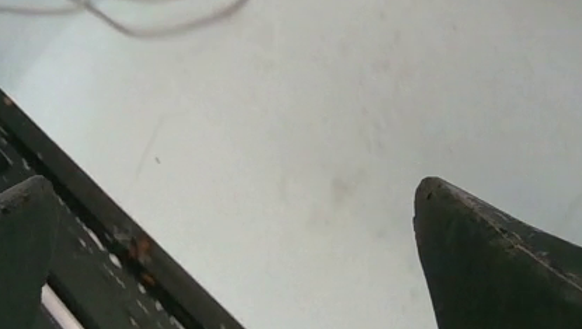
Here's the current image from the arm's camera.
<question>For this photo, is point x=380, y=318 or point x=324, y=60 closer to the camera? Answer in a sentence.</question>
<answer>For point x=380, y=318 versus point x=324, y=60, closer to the camera is point x=380, y=318.</answer>
<question>Point x=236, y=16 and point x=380, y=318: distance? Answer in a sentence.</question>
<answer>Going straight from point x=236, y=16 to point x=380, y=318 covers 250 millimeters.</answer>
<question>Which is the more faraway one, point x=519, y=114 or point x=236, y=16? Answer in a sentence.</question>
<answer>Comparing how far point x=519, y=114 and point x=236, y=16 are from the camera, the farther is point x=236, y=16.</answer>
<question>i need the depth for point x=257, y=27
Answer in a sentence.</question>
<answer>The depth of point x=257, y=27 is 460 millimeters.</answer>
<question>Distance of point x=211, y=104 from camera < 1000 millimeters? Write 1 for yes and 0 for no.</question>
<answer>1</answer>
